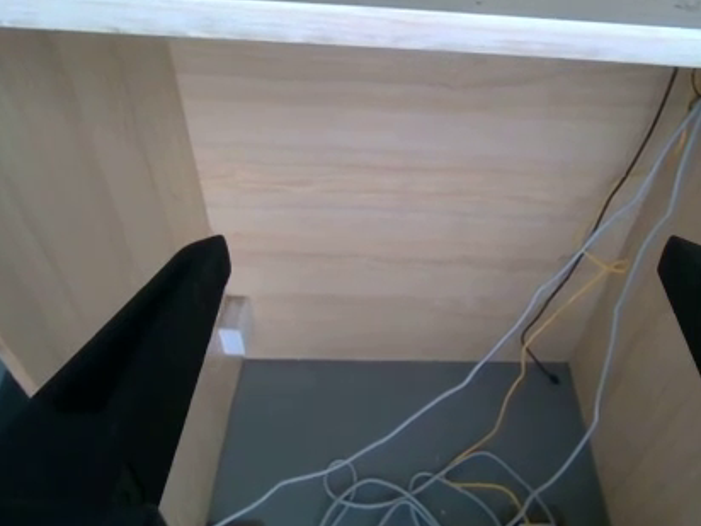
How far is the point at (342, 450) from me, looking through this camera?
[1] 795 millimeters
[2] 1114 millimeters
[2]

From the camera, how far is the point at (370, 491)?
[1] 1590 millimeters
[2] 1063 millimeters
[2]

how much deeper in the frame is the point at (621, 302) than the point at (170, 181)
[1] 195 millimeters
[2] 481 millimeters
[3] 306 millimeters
[1]

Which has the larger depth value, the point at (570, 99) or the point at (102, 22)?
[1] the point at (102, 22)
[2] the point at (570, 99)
[2]

